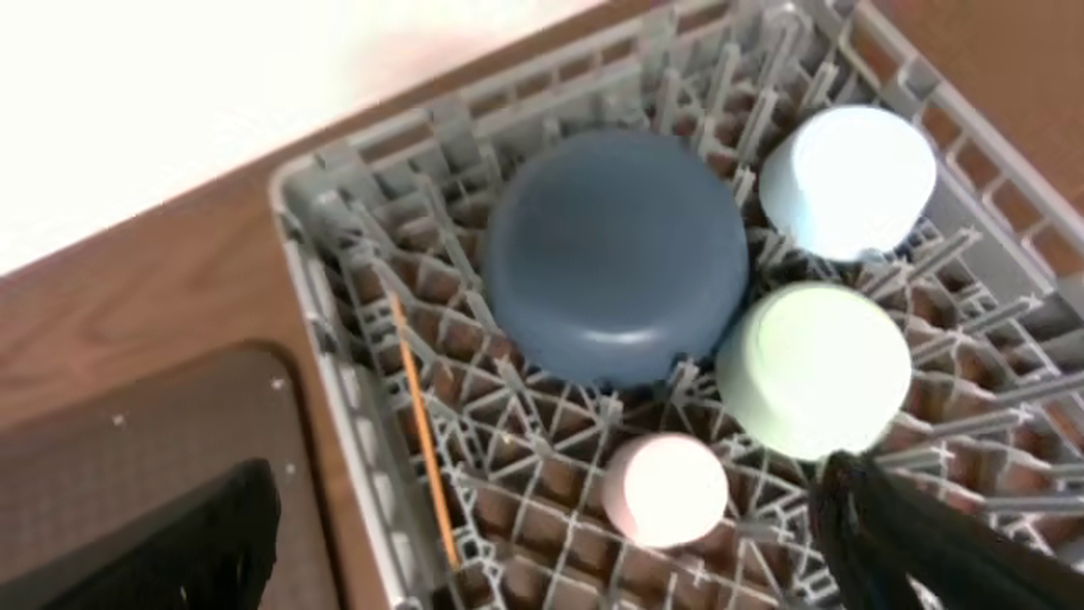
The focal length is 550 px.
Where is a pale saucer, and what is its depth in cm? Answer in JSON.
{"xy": [813, 366], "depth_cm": 33.2}
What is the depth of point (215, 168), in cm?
53.9
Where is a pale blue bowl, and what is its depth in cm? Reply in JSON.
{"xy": [847, 178], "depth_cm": 37.7}
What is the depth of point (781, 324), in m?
0.35
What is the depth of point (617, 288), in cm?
35.7
